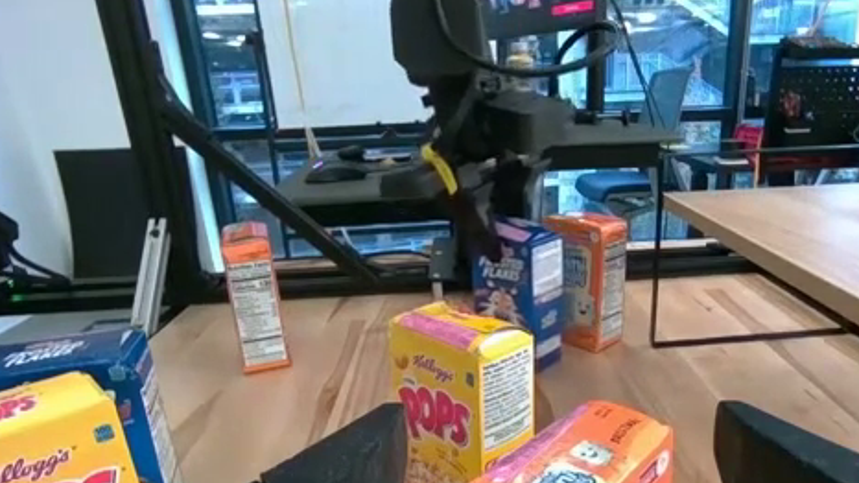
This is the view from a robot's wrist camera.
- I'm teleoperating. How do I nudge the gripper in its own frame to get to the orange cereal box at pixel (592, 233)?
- right by 6.2 cm, down by 5.7 cm, forward by 43.5 cm
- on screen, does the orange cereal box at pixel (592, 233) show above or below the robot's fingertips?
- above
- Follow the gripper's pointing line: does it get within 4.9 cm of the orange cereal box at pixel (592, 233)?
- no
